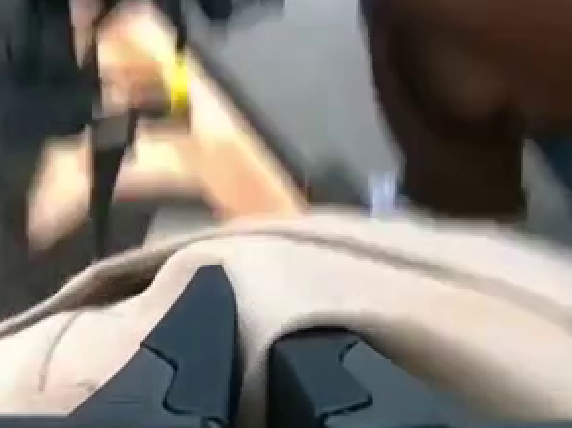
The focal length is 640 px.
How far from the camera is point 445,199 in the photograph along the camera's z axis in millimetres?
982

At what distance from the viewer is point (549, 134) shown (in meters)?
0.85

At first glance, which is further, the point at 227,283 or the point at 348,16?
the point at 348,16

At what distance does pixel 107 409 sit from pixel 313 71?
149.9cm

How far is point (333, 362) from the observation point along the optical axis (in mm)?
73

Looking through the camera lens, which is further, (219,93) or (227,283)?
(219,93)

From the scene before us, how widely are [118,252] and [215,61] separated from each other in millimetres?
238

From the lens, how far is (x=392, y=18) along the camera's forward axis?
0.83 meters

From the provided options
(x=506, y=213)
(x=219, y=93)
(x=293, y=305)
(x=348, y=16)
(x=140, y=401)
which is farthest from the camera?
(x=348, y=16)

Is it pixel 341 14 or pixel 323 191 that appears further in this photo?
pixel 341 14

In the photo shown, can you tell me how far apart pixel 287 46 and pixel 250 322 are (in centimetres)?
153.0

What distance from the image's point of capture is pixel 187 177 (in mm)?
537

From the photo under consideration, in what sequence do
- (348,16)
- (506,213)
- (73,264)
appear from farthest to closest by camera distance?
1. (348,16)
2. (506,213)
3. (73,264)

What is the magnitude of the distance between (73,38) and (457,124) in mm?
635

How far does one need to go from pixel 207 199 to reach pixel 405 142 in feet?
1.66

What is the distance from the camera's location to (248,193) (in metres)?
0.53

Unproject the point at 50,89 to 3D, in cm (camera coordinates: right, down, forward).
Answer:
(-12.7, -6.8, 32.7)

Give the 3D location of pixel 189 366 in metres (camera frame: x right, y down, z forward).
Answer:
(-0.011, 0.016, 0.069)

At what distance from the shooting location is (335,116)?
1.45 meters

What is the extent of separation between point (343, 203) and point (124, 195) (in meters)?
0.18

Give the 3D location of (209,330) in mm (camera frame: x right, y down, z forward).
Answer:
(-10, 14, 79)

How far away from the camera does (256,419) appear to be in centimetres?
8.6

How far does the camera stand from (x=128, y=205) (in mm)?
490
